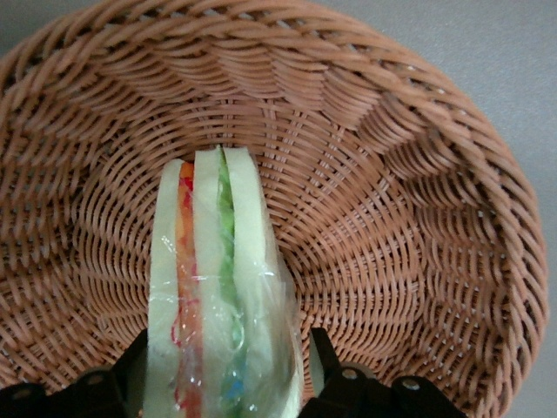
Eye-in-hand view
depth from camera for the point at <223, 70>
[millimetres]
145
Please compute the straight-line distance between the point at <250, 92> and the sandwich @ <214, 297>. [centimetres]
9.5
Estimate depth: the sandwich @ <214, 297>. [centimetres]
13.0
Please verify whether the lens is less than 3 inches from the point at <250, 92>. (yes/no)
No
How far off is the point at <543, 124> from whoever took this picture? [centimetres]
16.9
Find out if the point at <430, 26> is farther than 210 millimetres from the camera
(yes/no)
No
